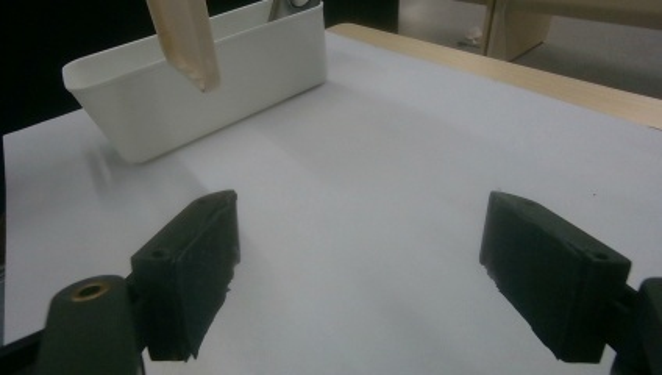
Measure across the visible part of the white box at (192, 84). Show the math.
Physical size ≈ 25.9 cm
Opposite edges: (91, 116), (323, 43)
Apparent size = √((323 - 91)² + (116 - 43)²) = 243 px
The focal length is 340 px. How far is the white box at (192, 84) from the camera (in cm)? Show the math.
Depth = focal length × physical size / apparent size = 340 × 25.9 / 243 = 36.2 cm
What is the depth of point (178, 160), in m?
0.36
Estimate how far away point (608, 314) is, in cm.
6.5
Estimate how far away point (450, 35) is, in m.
2.23
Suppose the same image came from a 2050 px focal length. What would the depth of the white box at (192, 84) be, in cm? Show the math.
Depth = focal length × physical size / apparent size = 2050 × 25.9 / 243 = 218.5 cm
